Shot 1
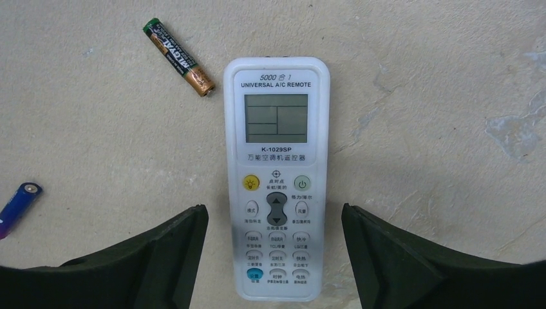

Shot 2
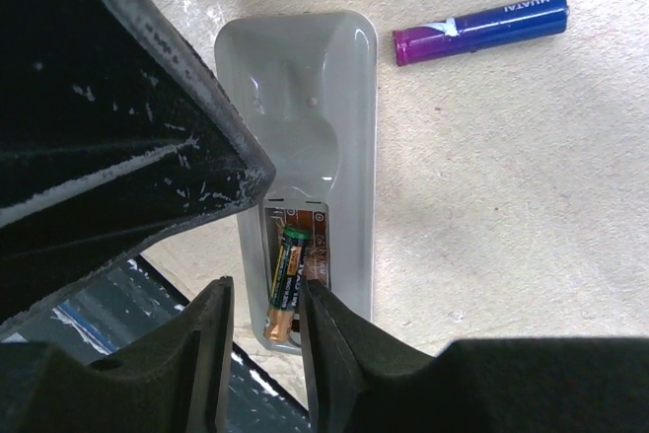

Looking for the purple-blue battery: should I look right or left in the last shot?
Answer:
right
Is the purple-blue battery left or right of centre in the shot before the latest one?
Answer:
left
